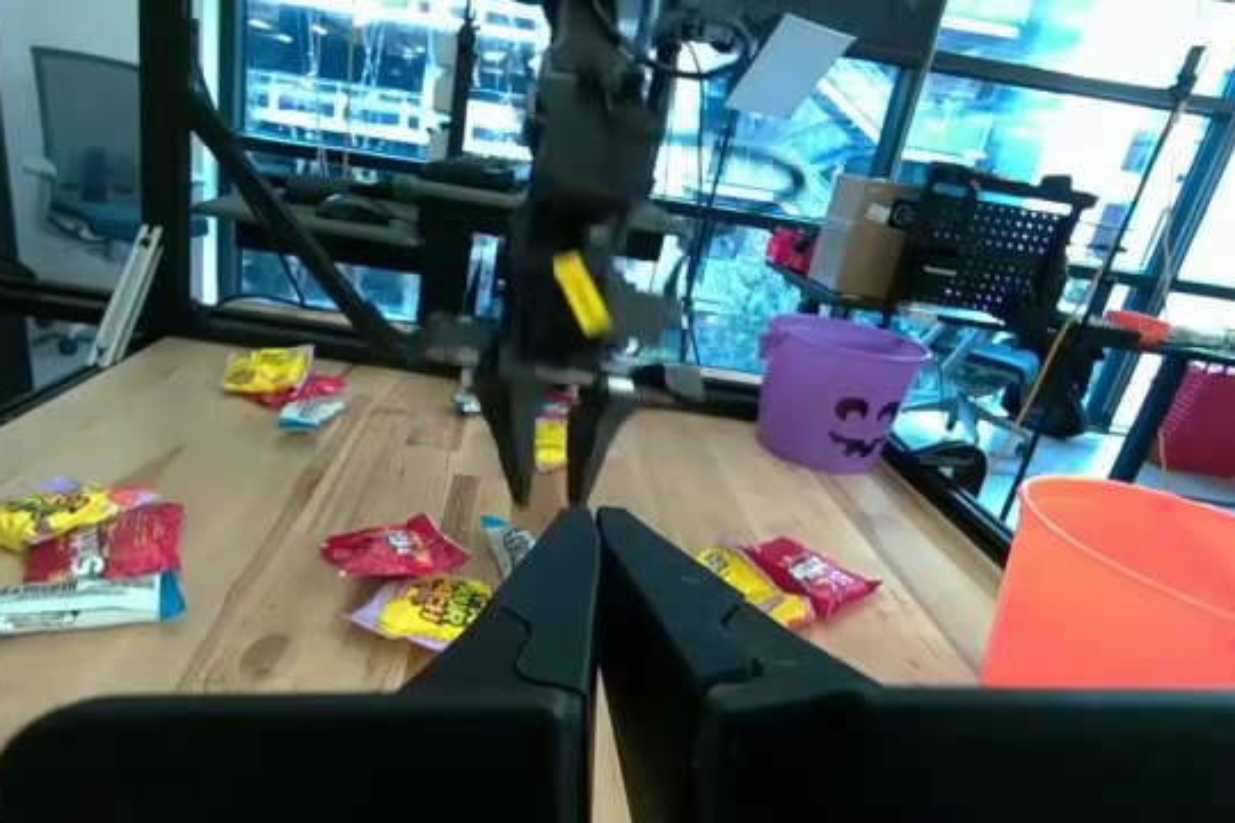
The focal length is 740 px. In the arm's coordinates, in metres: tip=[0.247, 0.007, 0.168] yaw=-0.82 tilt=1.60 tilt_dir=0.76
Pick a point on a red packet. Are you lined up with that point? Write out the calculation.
Red packet: pixel (403, 549)
Spot straight below the gripper: below the picture
Error right in the picture ≈ -0.055 m
Error up in the picture ≈ 0.259 m
Picture right, in the arm's axes = (cos(yaw), sin(yaw)) = (cos(-0.82), sin(-0.82)) = (0.682, -0.731)
Picture up, in the arm's axes = (-sin(yaw), cos(yaw)) = (0.731, 0.682)
Move = error right * picture right + error up * picture up = -0.055 * (0.682, -0.731) + 0.259 * (0.731, 0.682) = (0.152, 0.217) m
New position = tip + move = (0.247, 0.007) + (0.152, 0.217) = (0.399, 0.224) m
Distance to move = sqrt(0.152^2 + 0.217^2) = 0.265 m
Lined up (within 0.02 m)? 0.265 >= 0.02, so no
